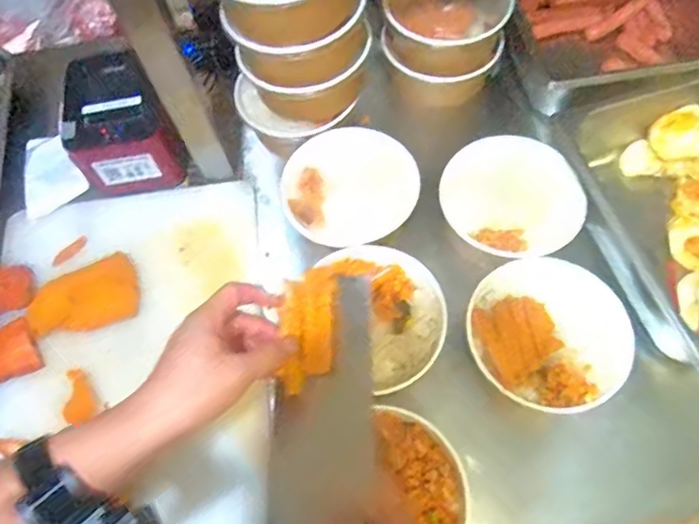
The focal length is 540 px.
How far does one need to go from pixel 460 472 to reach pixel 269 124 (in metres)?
0.48

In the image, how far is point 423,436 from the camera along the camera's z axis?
50.4 centimetres

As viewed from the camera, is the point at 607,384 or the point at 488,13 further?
the point at 488,13

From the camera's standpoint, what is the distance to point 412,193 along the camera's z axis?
62.1 centimetres

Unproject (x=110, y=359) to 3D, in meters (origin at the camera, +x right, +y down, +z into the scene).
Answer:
(-0.273, 0.111, 0.612)

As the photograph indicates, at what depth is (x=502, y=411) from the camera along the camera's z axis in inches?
25.52

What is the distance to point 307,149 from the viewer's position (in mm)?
662

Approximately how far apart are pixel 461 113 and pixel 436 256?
0.22m

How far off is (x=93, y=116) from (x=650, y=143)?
0.69 metres

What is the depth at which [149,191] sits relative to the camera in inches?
27.73

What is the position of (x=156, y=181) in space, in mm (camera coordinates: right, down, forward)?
(-252, -105, 698)

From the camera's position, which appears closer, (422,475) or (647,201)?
(422,475)

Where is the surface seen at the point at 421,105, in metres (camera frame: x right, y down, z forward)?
(0.101, -0.222, 0.756)

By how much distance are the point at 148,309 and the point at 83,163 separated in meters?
0.20

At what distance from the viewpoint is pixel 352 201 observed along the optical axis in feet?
2.09

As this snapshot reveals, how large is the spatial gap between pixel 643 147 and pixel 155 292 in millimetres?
632

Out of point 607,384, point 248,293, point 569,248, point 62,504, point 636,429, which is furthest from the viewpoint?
point 569,248

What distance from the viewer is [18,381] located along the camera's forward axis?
0.59m

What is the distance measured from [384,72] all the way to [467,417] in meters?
0.46

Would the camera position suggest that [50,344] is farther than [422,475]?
Yes

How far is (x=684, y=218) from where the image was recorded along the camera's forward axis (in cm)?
65.2

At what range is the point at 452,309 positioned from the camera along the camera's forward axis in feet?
2.17

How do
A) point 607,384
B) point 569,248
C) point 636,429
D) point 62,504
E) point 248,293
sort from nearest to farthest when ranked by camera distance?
point 62,504, point 248,293, point 607,384, point 636,429, point 569,248
